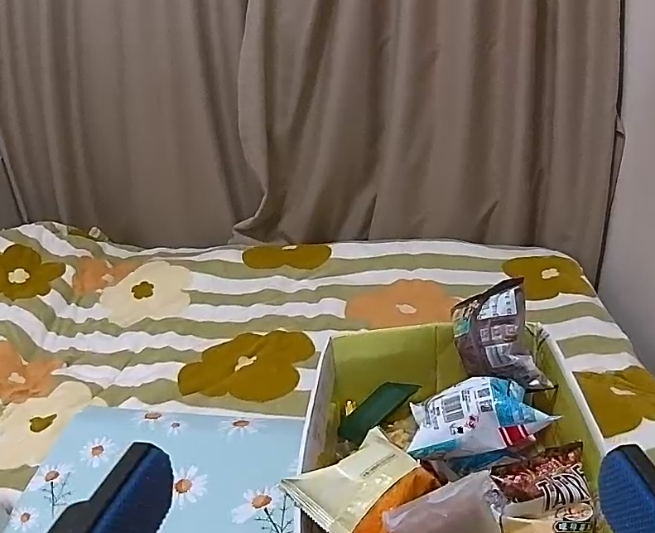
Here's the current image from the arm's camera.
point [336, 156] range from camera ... 152.9 centimetres.
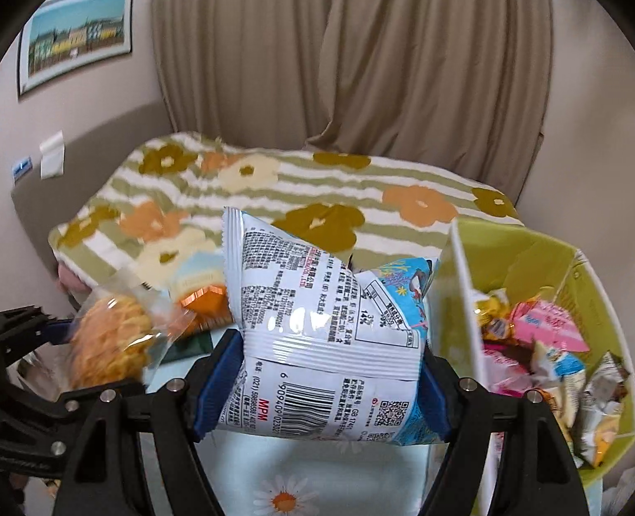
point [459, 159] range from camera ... 112.8 centimetres.
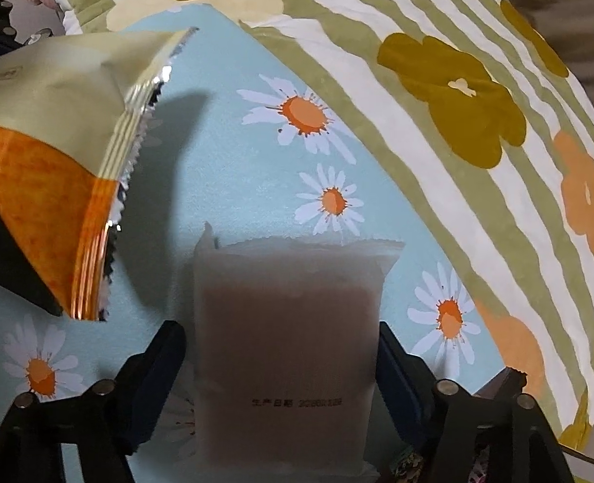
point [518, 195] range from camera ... 35.0 centimetres.
